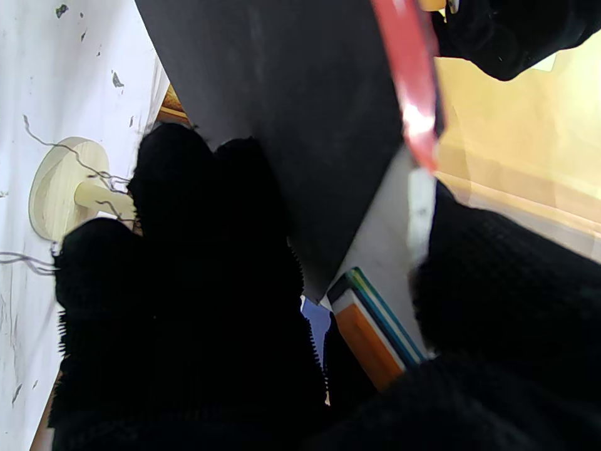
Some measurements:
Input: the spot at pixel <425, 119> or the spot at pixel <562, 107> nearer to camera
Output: the spot at pixel <425, 119>
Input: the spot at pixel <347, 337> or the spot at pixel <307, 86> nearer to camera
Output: the spot at pixel <307, 86>
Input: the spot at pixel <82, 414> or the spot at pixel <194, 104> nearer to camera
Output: the spot at pixel <82, 414>
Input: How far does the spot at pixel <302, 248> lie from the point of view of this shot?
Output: 4.2 inches
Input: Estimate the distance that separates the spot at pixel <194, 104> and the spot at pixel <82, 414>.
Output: 4.8 inches
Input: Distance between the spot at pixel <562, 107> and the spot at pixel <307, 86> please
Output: 27.2 inches
